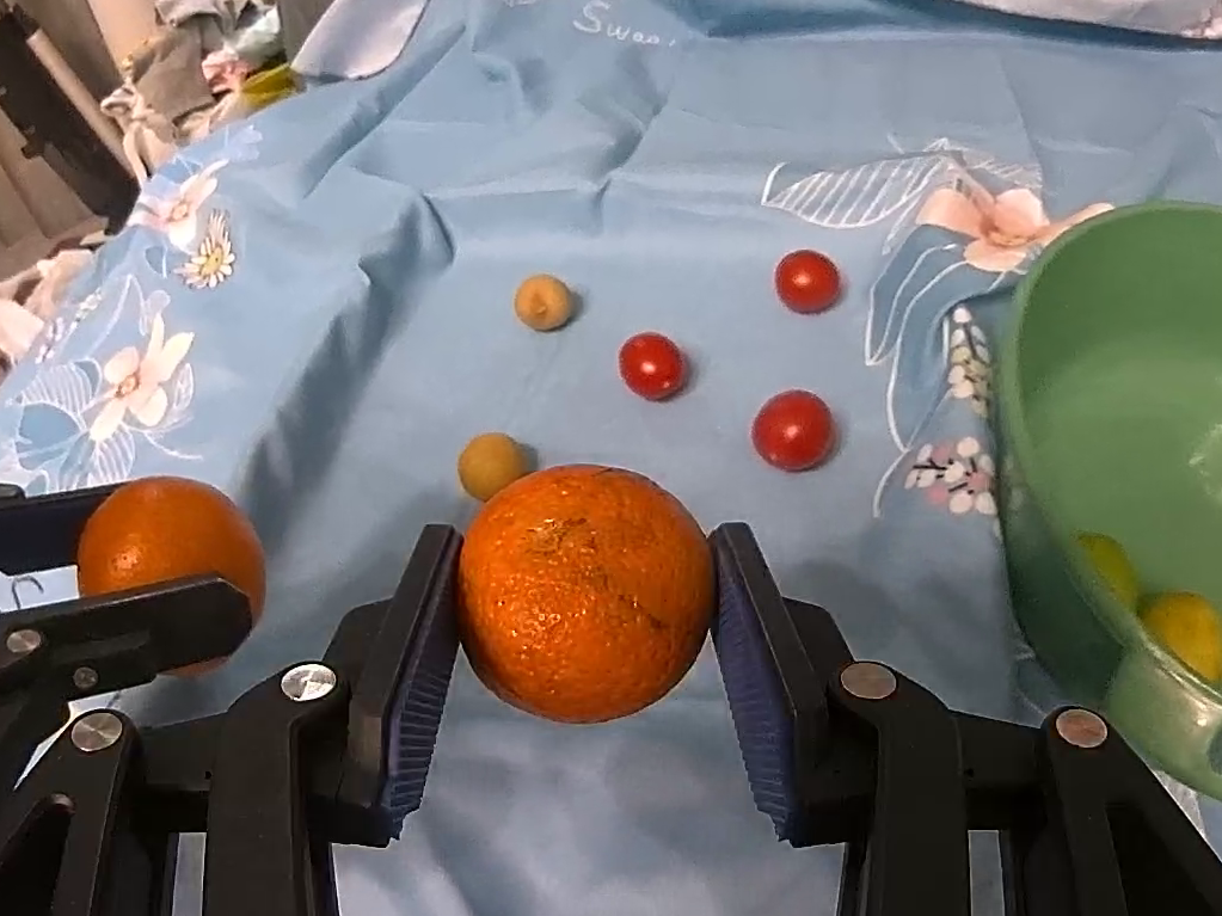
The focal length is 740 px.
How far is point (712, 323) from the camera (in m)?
0.327
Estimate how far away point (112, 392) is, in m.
0.379
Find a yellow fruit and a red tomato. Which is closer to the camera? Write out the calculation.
Yellow fruit: at (1178, 620), depth: about 15.0 cm
Red tomato: at (793, 431), depth: about 25.2 cm
Comparison: 15.0 < 25.2
Closer to the camera: yellow fruit
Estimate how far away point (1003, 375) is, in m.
0.180
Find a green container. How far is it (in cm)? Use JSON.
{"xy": [1211, 393], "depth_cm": 21.7}
